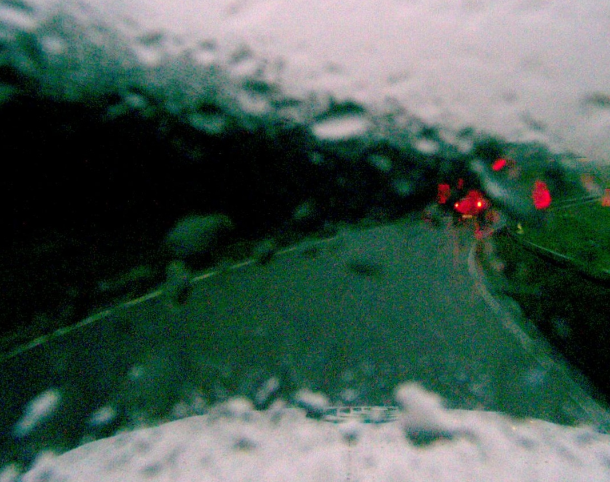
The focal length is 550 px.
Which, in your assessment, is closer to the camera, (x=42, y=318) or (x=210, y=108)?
(x=42, y=318)

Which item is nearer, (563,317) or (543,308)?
(563,317)

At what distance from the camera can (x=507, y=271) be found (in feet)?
34.7

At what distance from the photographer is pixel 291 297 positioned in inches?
328

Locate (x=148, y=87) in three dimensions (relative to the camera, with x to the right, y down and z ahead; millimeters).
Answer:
(-6944, -6794, 24859)

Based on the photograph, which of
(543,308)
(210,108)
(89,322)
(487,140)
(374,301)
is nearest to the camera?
(89,322)

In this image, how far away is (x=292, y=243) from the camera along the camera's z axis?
17.5 metres

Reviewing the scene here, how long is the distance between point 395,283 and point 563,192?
14.3 feet

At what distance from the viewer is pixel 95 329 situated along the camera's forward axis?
6321mm

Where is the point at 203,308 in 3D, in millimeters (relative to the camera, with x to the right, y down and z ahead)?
(-1303, 849, 7417)

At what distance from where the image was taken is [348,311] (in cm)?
743

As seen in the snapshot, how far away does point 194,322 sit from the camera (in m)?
6.59

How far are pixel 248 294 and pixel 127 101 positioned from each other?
1498 cm

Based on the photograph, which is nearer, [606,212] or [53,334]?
[53,334]

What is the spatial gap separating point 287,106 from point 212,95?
6751 mm

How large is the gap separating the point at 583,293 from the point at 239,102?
2477 centimetres

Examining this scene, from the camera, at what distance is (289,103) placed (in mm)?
30845

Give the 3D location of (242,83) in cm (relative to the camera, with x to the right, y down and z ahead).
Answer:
(-331, -835, 2943)

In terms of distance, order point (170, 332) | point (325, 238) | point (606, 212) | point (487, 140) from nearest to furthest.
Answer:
point (170, 332), point (487, 140), point (325, 238), point (606, 212)

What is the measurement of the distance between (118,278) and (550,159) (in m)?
9.19

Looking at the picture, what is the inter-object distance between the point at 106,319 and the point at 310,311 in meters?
2.44

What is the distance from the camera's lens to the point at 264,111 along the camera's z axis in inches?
1196

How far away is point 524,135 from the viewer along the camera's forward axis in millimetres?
12040
